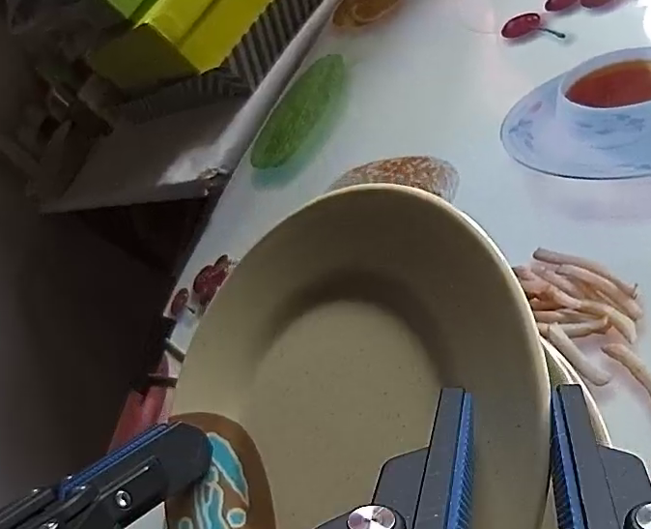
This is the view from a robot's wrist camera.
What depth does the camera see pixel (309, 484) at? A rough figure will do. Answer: Somewhere near 0.16 meters.
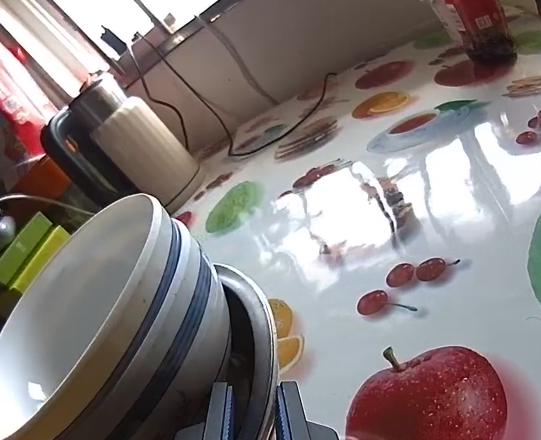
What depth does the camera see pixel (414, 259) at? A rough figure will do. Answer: Somewhere near 0.24 meters.
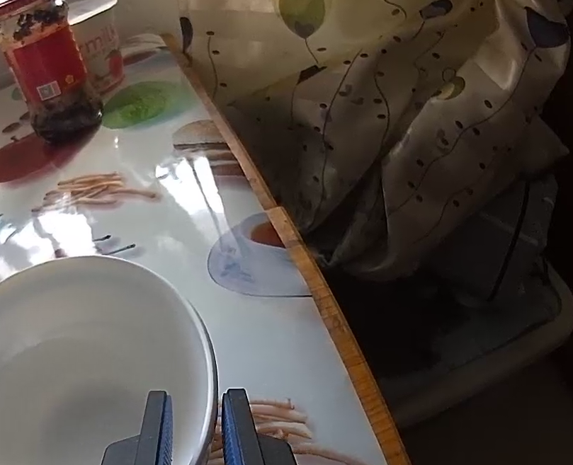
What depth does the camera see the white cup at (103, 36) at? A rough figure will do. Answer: Somewhere near 0.36 meters.
